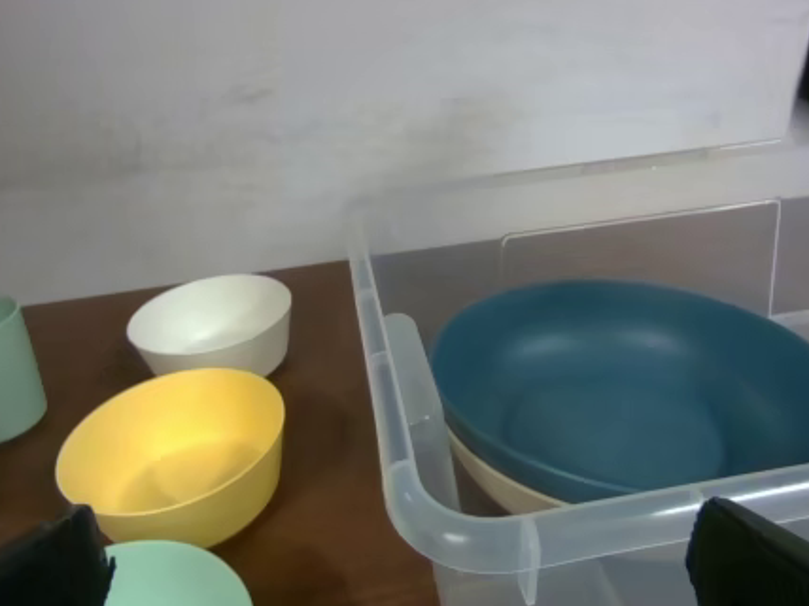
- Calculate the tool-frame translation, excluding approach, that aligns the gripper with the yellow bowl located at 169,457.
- 5.7 inches left; 6.6 inches down
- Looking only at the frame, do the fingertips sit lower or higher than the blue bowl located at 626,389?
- lower
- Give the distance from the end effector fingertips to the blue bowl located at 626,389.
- 11.7 inches
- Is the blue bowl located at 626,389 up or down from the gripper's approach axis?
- down
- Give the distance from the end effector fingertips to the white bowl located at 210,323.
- 17.1 inches
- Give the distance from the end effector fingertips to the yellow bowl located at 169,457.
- 12.5 inches
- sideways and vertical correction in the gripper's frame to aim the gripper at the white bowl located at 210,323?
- 6.2 inches left; 5.9 inches down
